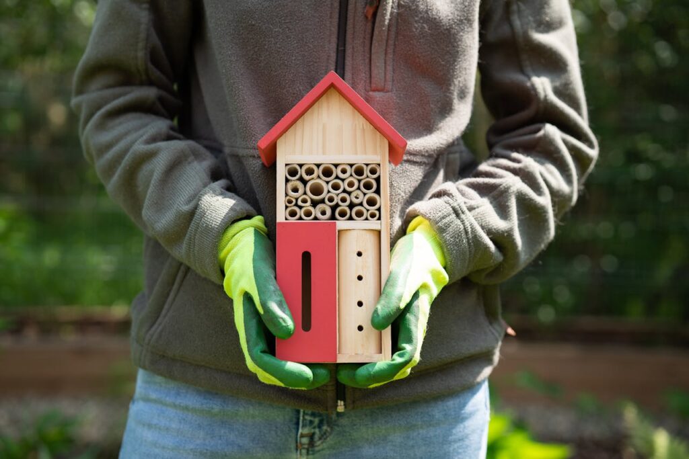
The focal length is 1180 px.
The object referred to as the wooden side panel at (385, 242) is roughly 8.1in long.
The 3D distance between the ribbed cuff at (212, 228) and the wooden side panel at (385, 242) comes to 6.8in.
